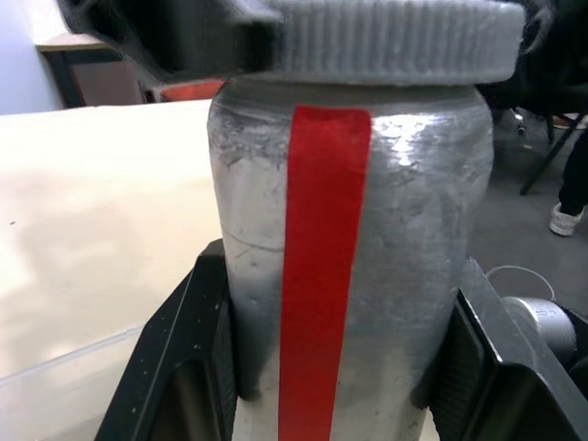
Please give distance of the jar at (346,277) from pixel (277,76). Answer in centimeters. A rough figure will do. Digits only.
3
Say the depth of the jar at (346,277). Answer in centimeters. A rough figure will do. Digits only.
6
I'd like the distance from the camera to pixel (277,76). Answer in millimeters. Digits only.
53
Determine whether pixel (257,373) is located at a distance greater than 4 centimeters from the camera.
Yes
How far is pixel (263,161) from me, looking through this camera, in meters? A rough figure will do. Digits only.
0.05
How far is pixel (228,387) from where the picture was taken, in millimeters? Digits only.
68
